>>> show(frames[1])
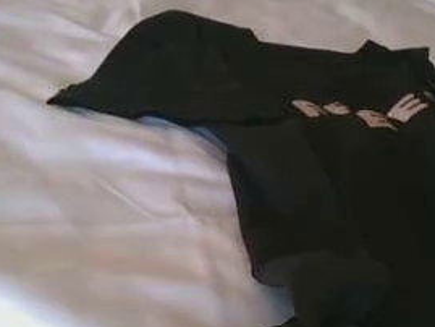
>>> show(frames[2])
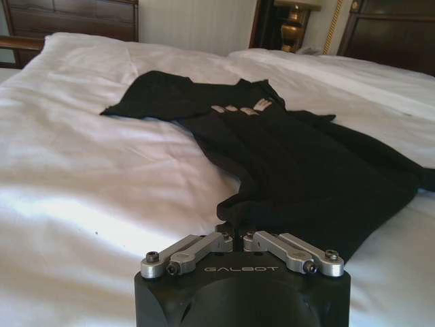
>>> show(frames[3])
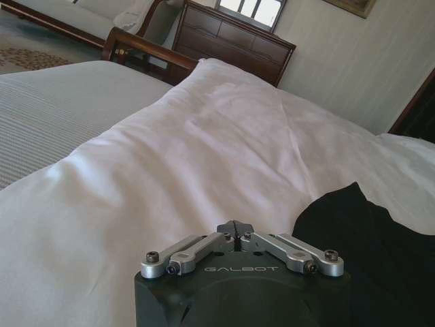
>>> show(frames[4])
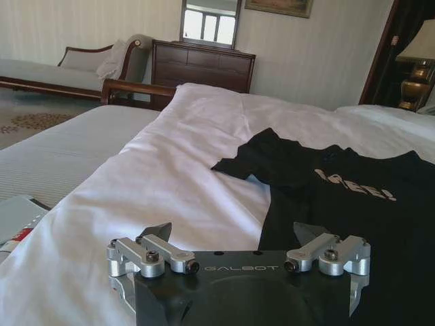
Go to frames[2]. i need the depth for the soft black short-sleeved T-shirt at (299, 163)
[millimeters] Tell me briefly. It's 382 mm away.
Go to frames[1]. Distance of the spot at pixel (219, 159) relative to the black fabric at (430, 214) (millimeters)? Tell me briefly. 154 mm or so.
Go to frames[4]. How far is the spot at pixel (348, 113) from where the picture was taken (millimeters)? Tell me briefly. About 1713 mm.
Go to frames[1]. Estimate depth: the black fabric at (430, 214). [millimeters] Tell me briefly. 423 mm from the camera.
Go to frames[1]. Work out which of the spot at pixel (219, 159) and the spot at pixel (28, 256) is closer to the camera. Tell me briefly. The nearer one is the spot at pixel (28, 256).
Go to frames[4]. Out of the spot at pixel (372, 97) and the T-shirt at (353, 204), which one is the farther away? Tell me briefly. Probably the spot at pixel (372, 97).
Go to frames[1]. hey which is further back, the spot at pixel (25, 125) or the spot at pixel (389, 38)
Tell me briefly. The spot at pixel (389, 38) sits farther back.
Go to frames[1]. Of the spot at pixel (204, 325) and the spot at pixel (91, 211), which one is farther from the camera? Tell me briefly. The spot at pixel (91, 211) is more distant.
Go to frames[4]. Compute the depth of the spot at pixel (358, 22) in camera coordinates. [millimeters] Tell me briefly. It's 3222 mm away.
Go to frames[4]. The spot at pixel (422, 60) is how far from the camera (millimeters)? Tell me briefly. Roughly 2142 mm from the viewpoint.
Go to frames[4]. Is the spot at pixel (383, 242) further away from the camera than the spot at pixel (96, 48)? Nope.
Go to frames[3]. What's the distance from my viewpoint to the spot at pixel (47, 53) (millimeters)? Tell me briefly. It's 2372 mm away.
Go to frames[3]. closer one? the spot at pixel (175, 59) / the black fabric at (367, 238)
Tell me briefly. Closer: the black fabric at (367, 238)
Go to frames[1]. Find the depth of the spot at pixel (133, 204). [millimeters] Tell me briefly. The camera is 394 mm from the spot at pixel (133, 204).
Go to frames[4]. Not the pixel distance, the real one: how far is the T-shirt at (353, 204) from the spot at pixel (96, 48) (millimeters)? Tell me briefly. About 3706 mm, straight-line.
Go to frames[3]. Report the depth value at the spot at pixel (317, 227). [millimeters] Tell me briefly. About 290 mm from the camera.
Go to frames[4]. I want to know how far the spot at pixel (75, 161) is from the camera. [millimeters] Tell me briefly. 841 mm, roughly.
